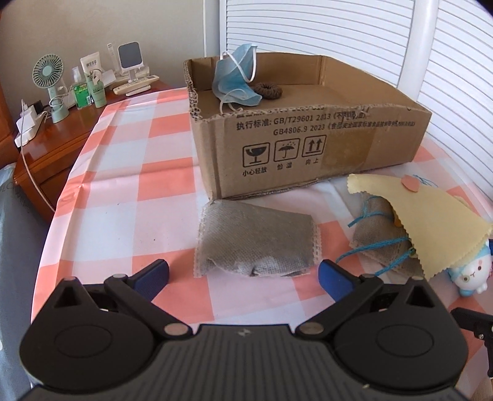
Looking at the frame, which way is the grey drawstring pouch near column 242, row 238 from the blue face mask near column 230, row 88, up or down?
a) down b) up
Answer:
a) down
In the picture, would the blue face mask near column 230, row 88 be moved right or left to get to the cardboard box near column 336, row 120?
a) left b) right
Answer:
b) right
Relative to where the blue face mask near column 230, row 88 is, is the grey drawstring pouch near column 242, row 238 farther from the lens or closer to it?
a) closer b) farther
Answer:
a) closer
With respect to the cardboard box near column 336, row 120, where is the blue face mask near column 230, row 88 in depth from the camera: farther or closer?
a) farther b) closer
Answer:
a) farther
The cardboard box near column 336, row 120 is the target. Which way does the grey drawstring pouch near column 242, row 238 have to move in the image to reach it, right or left?
a) right b) left
Answer:
a) right
To bring the grey drawstring pouch near column 242, row 238 over to the cardboard box near column 336, row 120, does the robot need to move it down or up in the image?
a) down b) up
Answer:
b) up
